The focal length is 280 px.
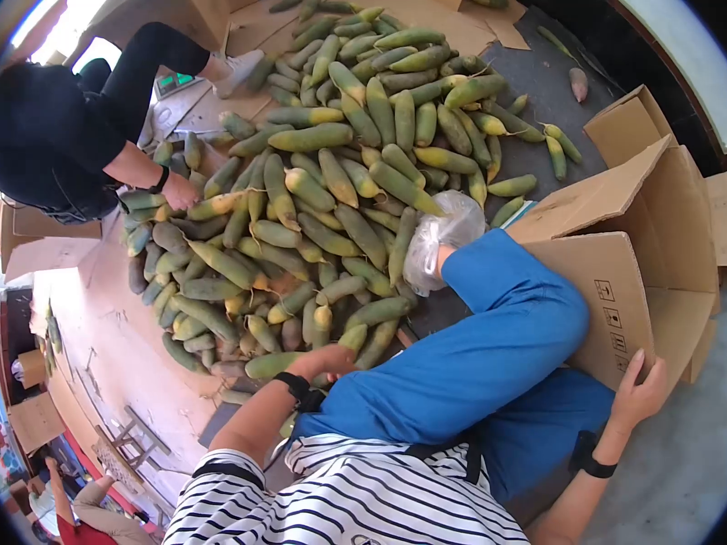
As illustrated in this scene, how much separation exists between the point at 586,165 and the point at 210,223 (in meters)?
1.28

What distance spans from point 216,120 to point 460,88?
2.565 ft

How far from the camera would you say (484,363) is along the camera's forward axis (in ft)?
1.01

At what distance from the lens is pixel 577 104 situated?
71.6cm

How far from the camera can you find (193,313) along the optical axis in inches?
26.10

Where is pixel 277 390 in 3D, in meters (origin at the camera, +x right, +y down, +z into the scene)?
(-0.126, 0.171, 0.368)

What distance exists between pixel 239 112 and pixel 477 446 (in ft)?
3.52

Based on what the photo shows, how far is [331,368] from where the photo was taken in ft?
1.53

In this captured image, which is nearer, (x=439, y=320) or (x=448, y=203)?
(x=448, y=203)

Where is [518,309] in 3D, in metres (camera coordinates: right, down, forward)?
(0.204, 0.047, 0.327)

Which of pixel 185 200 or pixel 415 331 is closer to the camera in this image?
pixel 185 200

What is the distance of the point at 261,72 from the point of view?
721mm

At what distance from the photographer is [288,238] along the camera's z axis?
66.3 centimetres

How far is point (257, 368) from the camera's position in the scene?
0.67 meters

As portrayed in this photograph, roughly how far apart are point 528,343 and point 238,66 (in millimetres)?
1077

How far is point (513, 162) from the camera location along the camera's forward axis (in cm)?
74.0

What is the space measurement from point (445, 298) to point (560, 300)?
1.486ft

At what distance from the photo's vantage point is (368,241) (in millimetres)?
683

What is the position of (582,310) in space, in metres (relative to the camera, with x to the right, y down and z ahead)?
(0.286, 0.047, 0.279)

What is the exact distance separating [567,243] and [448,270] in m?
0.24
